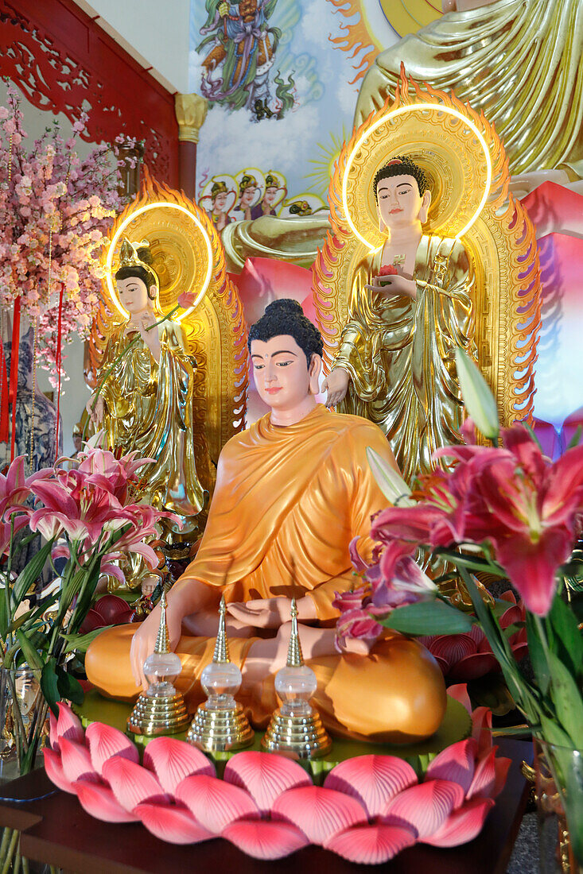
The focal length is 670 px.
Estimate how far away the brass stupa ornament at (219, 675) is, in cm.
110.4
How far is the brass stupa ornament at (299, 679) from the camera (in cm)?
106.4
